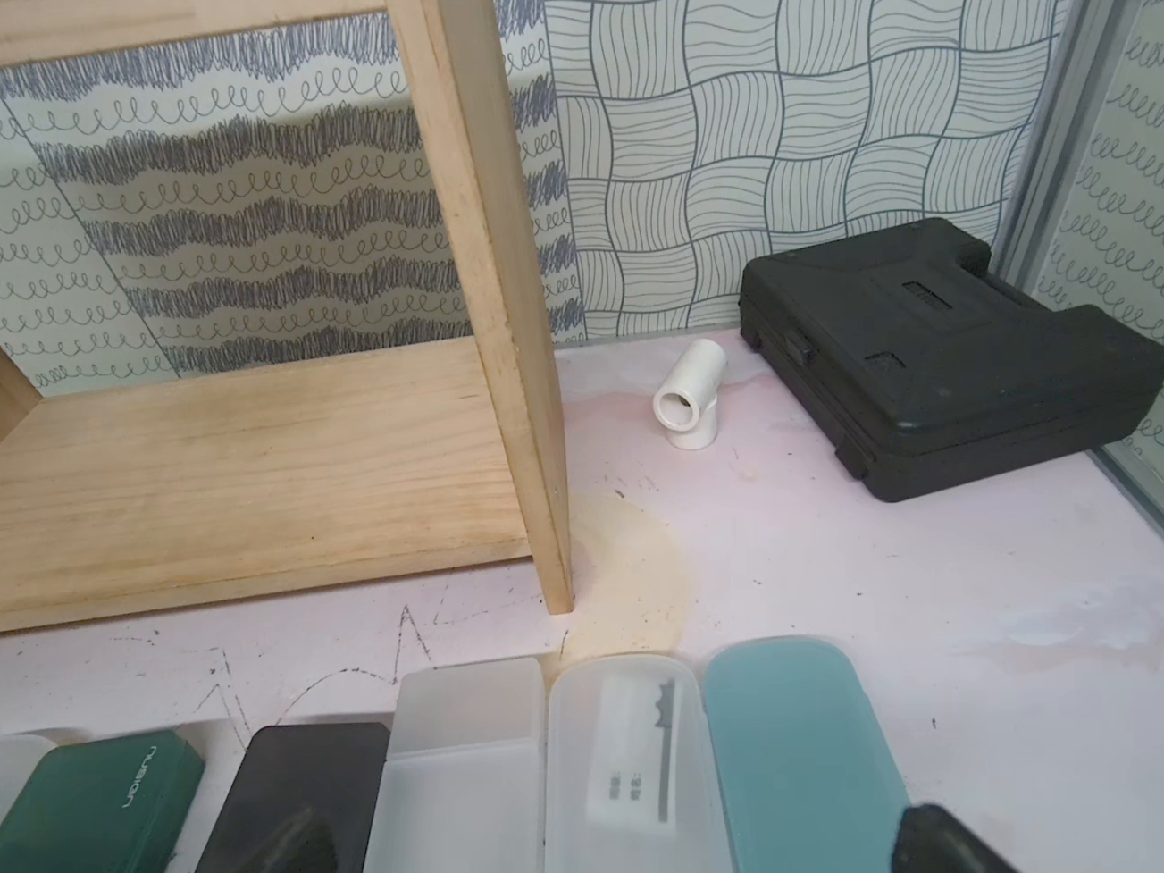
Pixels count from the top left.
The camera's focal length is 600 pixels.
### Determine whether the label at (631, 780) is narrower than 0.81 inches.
No

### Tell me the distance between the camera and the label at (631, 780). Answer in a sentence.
The camera depth at the label at (631, 780) is 10.5 inches.

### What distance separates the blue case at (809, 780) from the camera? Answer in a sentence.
Along the camera's viewing axis, the blue case at (809, 780) is 10.3 inches out.

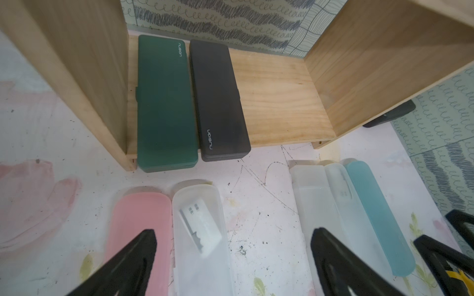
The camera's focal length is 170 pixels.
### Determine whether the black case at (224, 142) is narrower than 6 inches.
Yes

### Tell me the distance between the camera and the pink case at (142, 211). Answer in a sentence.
The camera depth at the pink case at (142, 211) is 9.2 inches.

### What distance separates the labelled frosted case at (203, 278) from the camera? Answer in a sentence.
Along the camera's viewing axis, the labelled frosted case at (203, 278) is 9.3 inches out.

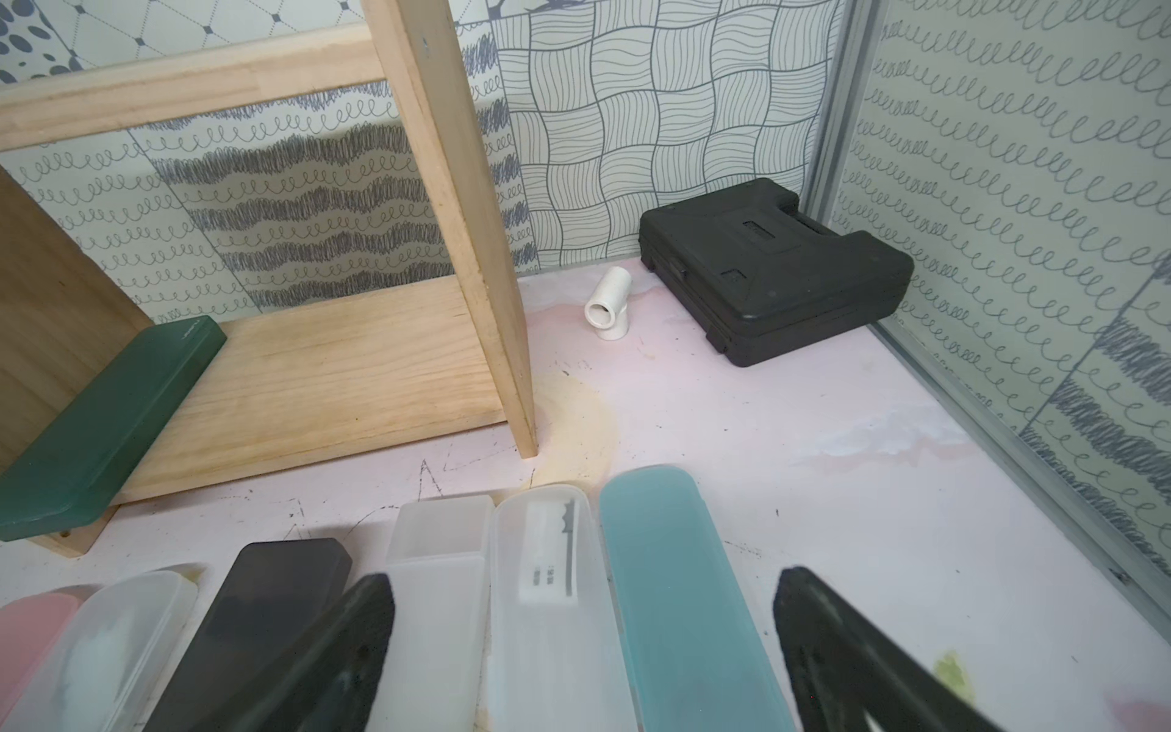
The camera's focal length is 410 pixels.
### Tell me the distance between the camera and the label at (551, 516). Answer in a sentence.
The camera depth at the label at (551, 516) is 11.8 inches.

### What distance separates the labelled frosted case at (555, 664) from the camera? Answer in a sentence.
Along the camera's viewing axis, the labelled frosted case at (555, 664) is 9.3 inches out.

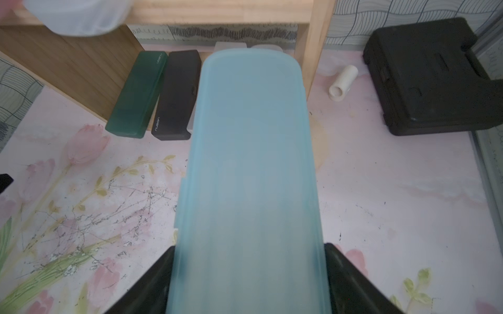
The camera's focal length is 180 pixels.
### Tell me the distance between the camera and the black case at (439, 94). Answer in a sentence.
The camera depth at the black case at (439, 94) is 12.7 inches.

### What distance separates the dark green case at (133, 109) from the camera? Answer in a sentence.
Along the camera's viewing axis, the dark green case at (133, 109) is 13.9 inches out.

